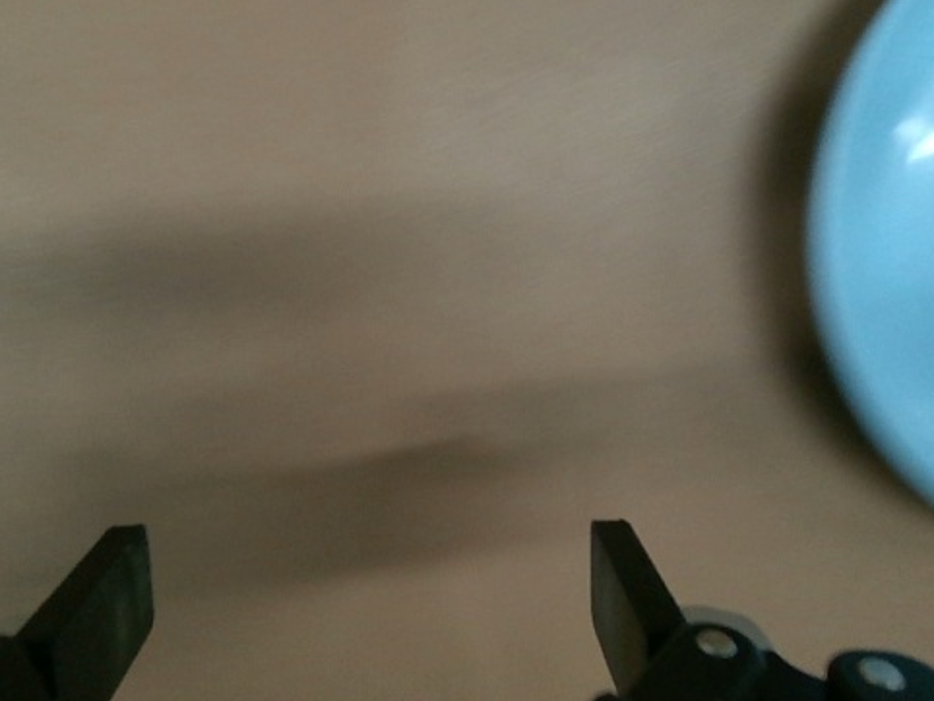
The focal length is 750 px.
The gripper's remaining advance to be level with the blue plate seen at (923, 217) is 0.06 m.
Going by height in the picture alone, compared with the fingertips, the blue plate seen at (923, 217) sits higher.
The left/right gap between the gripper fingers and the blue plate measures 0.16 m to the right.
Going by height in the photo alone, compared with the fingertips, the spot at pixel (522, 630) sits lower.
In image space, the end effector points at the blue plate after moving up.
